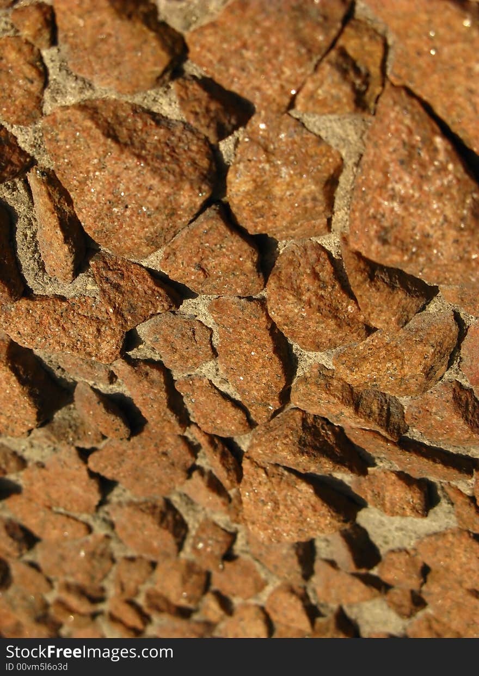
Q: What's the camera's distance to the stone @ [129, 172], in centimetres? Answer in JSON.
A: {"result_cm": 10.7}
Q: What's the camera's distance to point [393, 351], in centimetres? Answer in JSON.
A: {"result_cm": 11.8}
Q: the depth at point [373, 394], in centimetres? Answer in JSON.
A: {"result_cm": 12.5}
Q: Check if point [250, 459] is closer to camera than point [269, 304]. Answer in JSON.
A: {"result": false}
